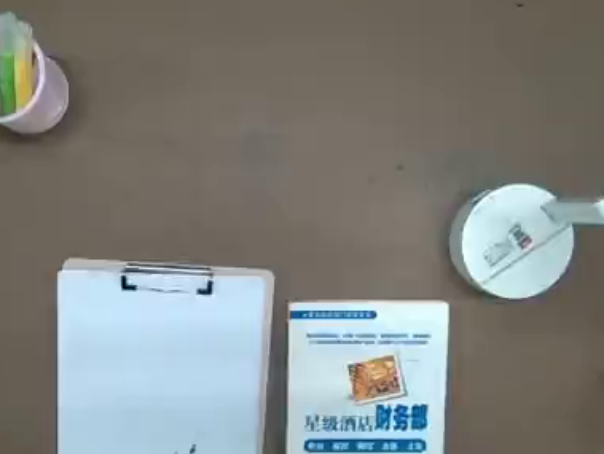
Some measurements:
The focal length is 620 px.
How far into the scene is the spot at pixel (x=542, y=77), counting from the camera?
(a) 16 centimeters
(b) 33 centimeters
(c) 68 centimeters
(c) 68 centimeters
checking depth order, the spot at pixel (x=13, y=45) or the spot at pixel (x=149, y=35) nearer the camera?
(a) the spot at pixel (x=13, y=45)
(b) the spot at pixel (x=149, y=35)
(a) the spot at pixel (x=13, y=45)
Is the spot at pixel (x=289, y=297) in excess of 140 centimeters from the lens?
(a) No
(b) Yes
(a) No
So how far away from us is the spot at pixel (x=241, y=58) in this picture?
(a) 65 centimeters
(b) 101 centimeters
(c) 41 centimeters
(a) 65 centimeters
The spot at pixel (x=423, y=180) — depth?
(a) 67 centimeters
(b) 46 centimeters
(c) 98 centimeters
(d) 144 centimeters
(a) 67 centimeters
